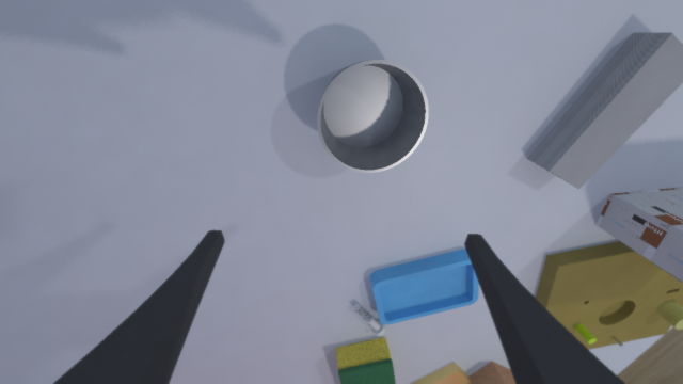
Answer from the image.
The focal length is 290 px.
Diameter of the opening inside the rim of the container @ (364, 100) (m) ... 0.068 m
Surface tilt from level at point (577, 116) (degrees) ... 90 deg
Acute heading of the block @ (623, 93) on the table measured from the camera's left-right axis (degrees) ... 62 deg
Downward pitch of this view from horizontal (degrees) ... 61 deg
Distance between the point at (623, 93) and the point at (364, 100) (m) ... 0.188 m
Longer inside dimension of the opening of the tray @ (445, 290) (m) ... 0.099 m
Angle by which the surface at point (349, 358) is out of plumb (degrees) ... 1 deg
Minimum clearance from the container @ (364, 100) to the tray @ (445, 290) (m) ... 0.134 m
